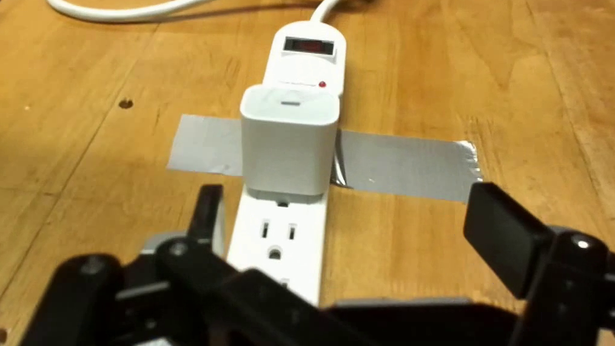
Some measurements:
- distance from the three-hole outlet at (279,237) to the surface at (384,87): 16.2 centimeters.
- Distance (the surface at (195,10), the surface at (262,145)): 23.1 centimeters.
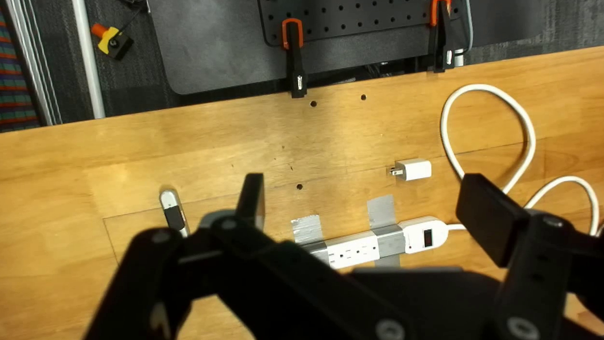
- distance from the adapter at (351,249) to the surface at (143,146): 36.3 centimeters.
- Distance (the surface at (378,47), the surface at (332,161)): 18.9 centimeters.
